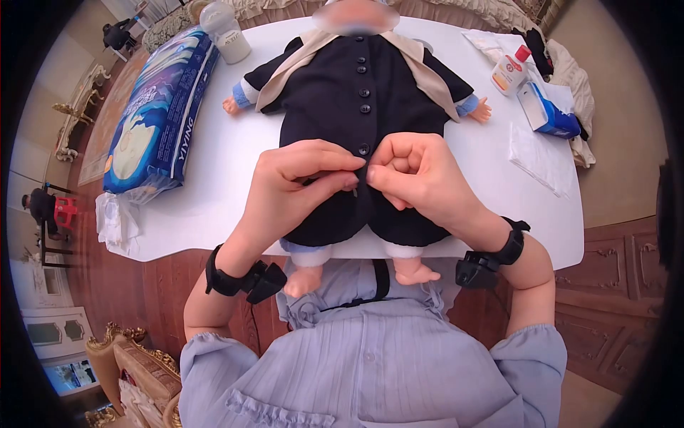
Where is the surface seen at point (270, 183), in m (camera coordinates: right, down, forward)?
(-0.056, -0.025, 0.162)

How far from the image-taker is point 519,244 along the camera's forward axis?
0.581 feet

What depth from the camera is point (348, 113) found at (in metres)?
0.20

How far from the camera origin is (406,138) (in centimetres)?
17.2

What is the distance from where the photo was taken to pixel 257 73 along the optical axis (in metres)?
0.28

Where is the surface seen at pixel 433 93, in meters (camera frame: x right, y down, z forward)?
(0.132, -0.176, 0.258)

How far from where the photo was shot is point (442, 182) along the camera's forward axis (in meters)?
0.16

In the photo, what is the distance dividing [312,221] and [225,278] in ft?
0.38

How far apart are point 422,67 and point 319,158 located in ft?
0.74

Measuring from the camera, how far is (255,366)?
19.7cm

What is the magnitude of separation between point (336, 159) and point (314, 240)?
0.10 metres

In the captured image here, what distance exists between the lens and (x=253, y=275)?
0.762ft

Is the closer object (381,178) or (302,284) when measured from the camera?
(381,178)

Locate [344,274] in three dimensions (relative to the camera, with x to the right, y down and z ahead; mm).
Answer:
(4, 108, 390)

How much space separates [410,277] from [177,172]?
388mm

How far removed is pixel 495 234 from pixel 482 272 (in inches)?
1.98

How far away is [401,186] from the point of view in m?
0.16

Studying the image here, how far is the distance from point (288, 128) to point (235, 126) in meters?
0.15

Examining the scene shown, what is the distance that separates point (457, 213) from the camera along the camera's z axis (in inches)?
6.36
